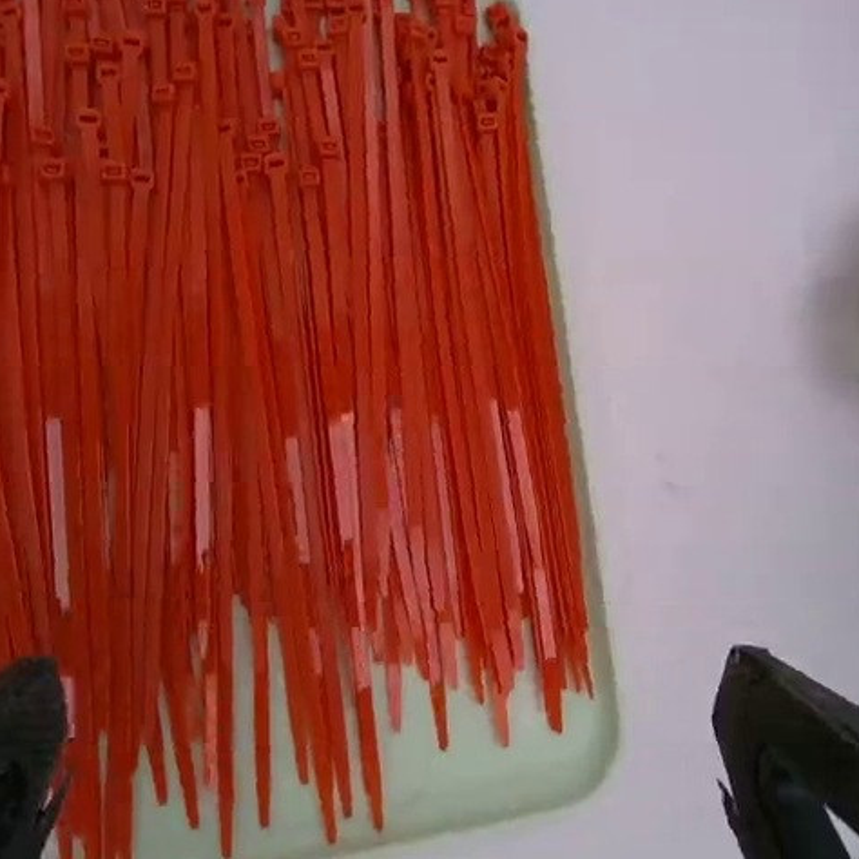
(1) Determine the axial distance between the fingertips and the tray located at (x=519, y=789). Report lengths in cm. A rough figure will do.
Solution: approximately 13 cm
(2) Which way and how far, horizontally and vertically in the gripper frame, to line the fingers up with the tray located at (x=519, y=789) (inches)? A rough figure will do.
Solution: right by 2 in, then down by 7 in
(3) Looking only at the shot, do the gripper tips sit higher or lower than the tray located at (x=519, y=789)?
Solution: higher
